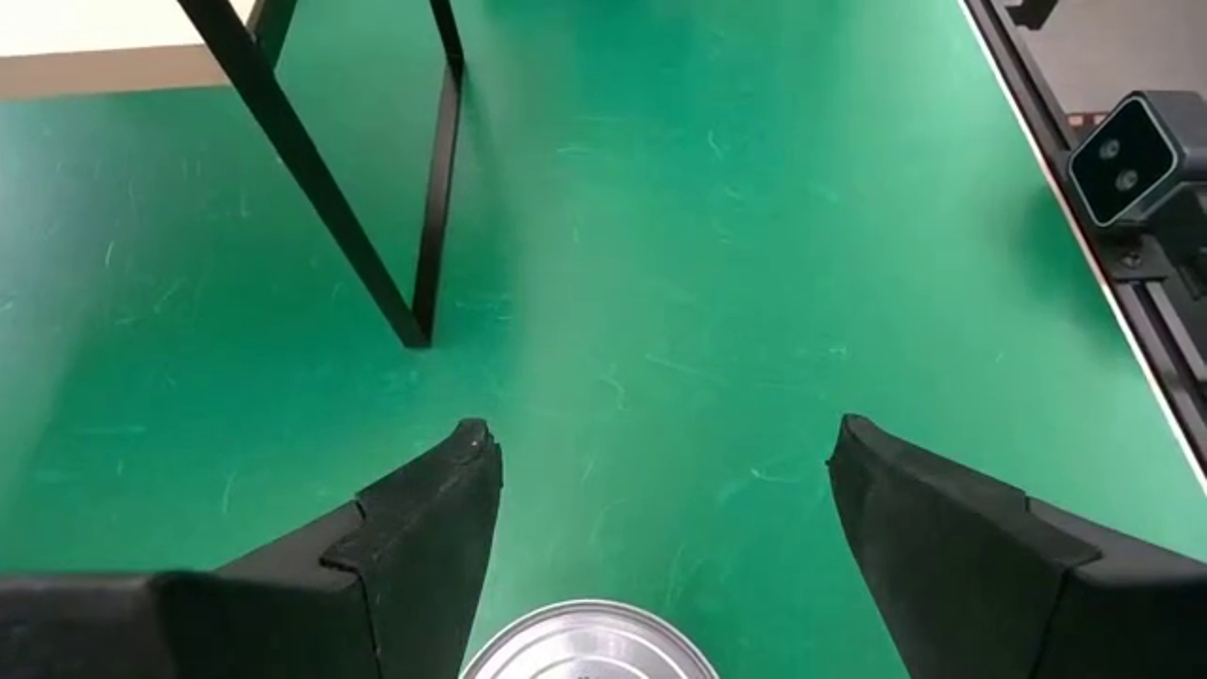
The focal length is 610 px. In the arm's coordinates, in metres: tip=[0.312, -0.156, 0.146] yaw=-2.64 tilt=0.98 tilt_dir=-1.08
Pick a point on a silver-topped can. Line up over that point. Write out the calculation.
Silver-topped can: at (589, 644)
Where the gripper would land: (637, 618)
Error right in the image: about -0.016 m
Error up in the image: about -0.015 m
Image right, in the arm's axes = (cos(yaw), sin(yaw)) = (cos(-2.64), sin(-2.64)) = (-0.877, -0.481)
Image up, in the arm's axes = (-sin(yaw), cos(yaw)) = (0.481, -0.877)
Move = error right * image right + error up * image up = -0.016 * (-0.877, -0.481) + (-0.015) * (0.481, -0.877) = (0.007, 0.021) m
Target = tip + move = (0.312, -0.156) + (0.007, 0.021) = (0.319, -0.135) m
Distance to move = sqrt(0.007^2 + 0.021^2) = 0.022 m
Already lined up (within 0.02 m)? 0.022 >= 0.02, so no
